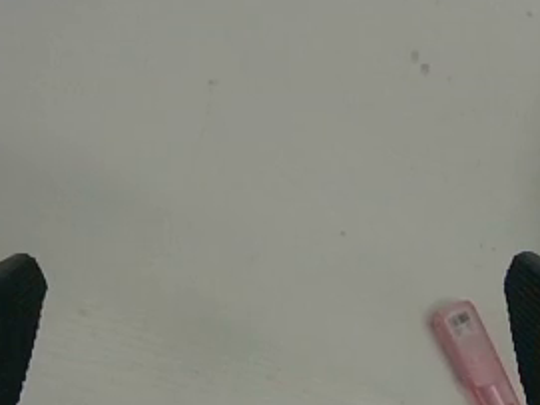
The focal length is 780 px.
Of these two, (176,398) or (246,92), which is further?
(246,92)

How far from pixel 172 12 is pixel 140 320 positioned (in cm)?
19.9

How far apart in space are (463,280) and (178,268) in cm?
17.0

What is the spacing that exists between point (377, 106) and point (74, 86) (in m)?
0.189

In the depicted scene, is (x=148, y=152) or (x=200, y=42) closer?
(x=148, y=152)

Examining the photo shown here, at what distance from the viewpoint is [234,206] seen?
46.0 cm

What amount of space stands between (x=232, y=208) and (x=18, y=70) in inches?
6.02

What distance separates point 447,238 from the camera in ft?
1.553

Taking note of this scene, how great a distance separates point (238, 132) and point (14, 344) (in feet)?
1.132

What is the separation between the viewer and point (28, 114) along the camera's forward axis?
46.2 centimetres

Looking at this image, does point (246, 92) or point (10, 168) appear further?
point (246, 92)

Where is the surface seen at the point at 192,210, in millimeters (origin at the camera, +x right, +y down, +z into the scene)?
(-45, 4, 456)

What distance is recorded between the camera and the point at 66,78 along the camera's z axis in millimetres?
473

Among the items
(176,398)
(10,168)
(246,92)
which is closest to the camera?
(176,398)

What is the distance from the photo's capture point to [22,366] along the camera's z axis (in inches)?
5.68

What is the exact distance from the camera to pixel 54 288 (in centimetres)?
42.9

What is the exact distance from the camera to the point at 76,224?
44.3 cm

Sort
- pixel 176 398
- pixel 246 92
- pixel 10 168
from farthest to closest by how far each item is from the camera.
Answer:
pixel 246 92
pixel 10 168
pixel 176 398

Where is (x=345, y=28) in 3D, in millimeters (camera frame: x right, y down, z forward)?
(51, -116, 516)

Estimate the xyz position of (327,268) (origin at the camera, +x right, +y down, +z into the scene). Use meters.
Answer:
(0.034, 0.038, 0.456)

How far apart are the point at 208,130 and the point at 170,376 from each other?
147 millimetres

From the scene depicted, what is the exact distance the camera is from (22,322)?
0.468 ft

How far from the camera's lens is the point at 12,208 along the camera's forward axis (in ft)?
1.447
